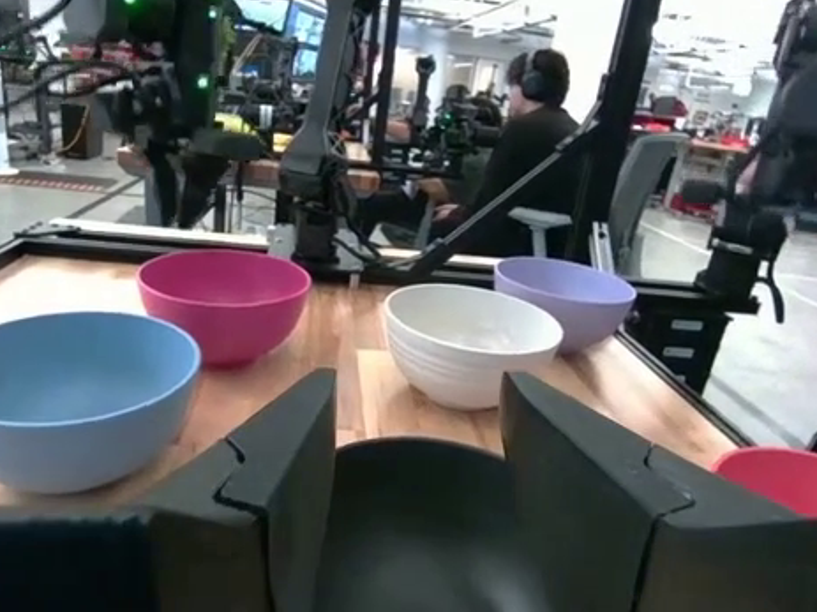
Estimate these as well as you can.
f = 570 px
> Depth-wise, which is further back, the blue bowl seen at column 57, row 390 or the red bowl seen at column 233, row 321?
red bowl
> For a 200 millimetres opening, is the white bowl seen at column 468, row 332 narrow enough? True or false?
True
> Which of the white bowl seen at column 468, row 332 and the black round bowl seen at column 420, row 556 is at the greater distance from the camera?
white bowl
